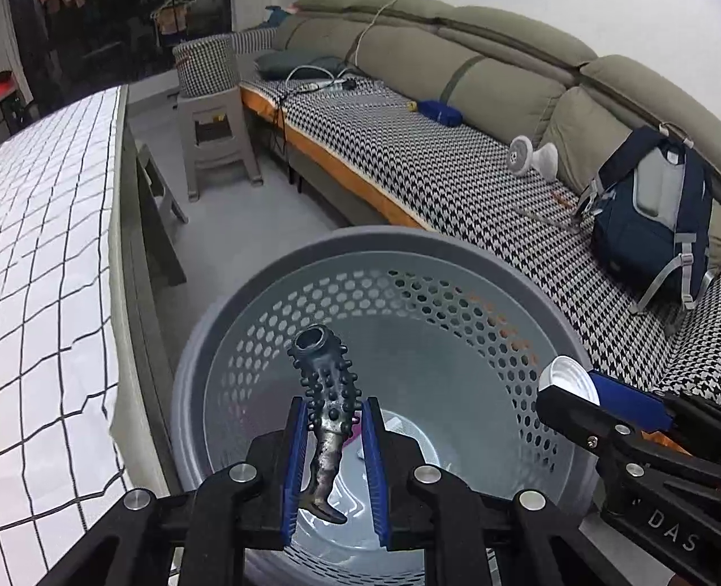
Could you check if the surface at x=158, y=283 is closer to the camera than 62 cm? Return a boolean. false
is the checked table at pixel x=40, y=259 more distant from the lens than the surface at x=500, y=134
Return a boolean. false
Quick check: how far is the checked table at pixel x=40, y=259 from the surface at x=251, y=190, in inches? 56.2 in
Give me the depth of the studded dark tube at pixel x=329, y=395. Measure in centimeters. 11.8 cm
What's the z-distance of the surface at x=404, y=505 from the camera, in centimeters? 6.7 cm
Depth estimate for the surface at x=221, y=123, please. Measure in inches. 53.9 in
